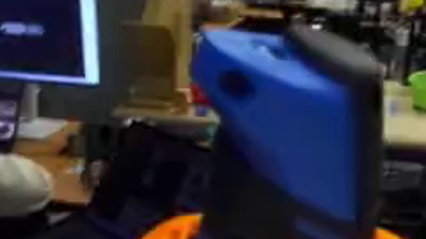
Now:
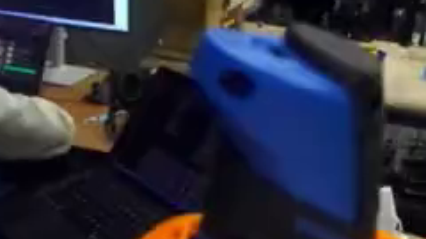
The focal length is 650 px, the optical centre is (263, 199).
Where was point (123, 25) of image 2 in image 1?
[93, 78]
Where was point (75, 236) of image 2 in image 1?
out of view
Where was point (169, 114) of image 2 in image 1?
[144, 166]
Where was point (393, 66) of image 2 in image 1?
hidden
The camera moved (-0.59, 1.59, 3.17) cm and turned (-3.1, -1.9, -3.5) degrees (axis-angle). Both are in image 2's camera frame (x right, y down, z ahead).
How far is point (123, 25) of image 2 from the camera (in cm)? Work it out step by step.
Match in image 1: (93, 78)
Lens distortion: small
Without the rotation = (93, 78) rotated by (3.1, 1.9, 3.5) degrees = (123, 33)
Disparity in y = 33 - 25 = 8 px, too small to triangulate
Depth ≈ 191.3 cm
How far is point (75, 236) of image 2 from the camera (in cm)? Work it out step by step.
Match in image 1: out of view, so can't triangulate
Depth ≈ 102.3 cm
